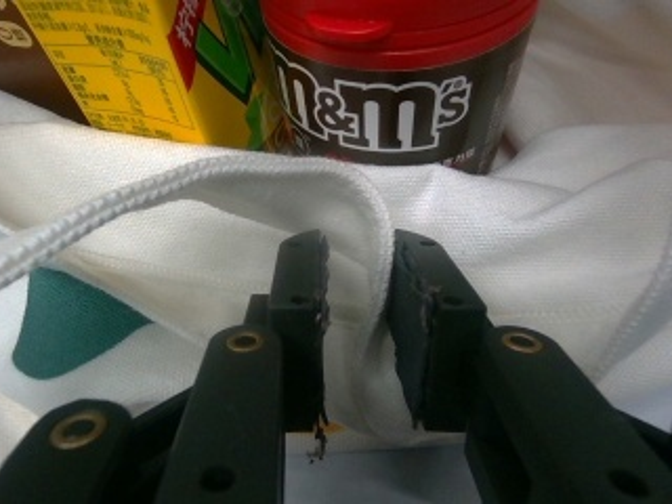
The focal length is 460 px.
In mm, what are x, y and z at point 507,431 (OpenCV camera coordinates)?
(23, 24, 63)

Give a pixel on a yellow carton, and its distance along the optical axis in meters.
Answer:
(129, 64), 0.103 meters

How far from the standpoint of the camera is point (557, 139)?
13.4 cm

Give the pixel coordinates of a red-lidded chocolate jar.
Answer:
(381, 85)

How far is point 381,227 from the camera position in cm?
9.0

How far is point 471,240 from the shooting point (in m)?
0.098

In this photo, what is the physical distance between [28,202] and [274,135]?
0.241 ft

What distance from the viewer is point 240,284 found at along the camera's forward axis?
0.327ft

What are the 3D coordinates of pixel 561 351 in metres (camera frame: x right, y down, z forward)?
(0.032, 0.014, 0.067)

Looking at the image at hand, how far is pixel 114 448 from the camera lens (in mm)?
51

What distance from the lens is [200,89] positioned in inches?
4.26

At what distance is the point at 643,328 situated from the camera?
0.090 metres

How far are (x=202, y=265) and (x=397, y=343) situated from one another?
4.6cm

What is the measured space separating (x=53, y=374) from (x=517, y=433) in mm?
100

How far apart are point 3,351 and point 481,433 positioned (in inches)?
4.87

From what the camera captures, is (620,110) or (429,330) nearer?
(429,330)

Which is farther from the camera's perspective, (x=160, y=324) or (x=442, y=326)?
(x=160, y=324)

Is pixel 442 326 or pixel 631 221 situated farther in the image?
pixel 631 221

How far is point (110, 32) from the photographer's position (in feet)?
0.322
